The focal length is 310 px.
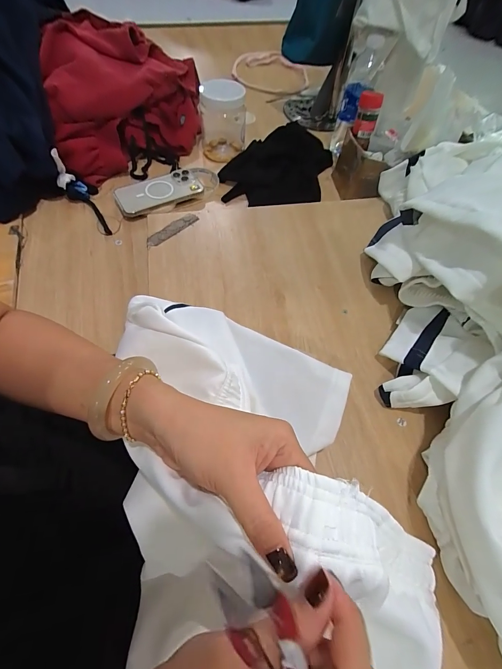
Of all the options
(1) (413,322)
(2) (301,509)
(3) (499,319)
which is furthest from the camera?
(1) (413,322)

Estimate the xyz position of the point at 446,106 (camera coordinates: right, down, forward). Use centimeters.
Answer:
(31.9, -37.3, 50.8)

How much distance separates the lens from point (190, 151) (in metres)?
0.693

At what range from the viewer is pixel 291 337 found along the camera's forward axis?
436 millimetres

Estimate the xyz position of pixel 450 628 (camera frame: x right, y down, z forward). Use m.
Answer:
(0.187, 0.275, 0.290)

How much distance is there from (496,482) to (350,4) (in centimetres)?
86.8

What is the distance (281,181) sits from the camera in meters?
0.656

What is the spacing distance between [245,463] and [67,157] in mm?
682

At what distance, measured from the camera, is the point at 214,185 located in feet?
2.109

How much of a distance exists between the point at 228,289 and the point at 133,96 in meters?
0.460

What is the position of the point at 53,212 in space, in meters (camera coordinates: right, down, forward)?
(-0.374, -0.232, 0.588)

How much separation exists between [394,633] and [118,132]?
0.807m

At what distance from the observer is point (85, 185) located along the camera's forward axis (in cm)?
59.4

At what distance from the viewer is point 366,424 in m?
0.380

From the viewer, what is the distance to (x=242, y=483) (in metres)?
0.175

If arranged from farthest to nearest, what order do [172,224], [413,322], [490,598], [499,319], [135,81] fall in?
[135,81], [172,224], [413,322], [499,319], [490,598]

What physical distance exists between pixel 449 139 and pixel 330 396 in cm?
53.5

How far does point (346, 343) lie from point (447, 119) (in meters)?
0.438

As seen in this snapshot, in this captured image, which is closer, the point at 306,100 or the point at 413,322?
the point at 413,322

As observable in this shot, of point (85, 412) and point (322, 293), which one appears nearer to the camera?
point (85, 412)

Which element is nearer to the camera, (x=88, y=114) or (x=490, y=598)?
(x=490, y=598)

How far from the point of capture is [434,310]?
0.427 meters

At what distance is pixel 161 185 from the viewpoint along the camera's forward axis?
0.607 m
